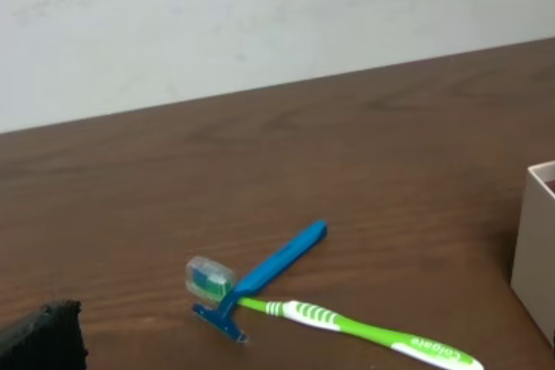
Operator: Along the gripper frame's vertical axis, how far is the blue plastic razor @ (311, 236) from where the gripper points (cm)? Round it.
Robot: 15 centimeters down
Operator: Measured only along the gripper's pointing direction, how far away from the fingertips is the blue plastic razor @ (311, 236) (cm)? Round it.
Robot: ~23 centimeters
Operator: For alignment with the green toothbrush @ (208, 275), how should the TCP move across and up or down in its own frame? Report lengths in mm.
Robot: 65 millimeters to the left, then 143 millimeters down
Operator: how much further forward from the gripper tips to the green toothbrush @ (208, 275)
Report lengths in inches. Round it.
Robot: ~7 inches
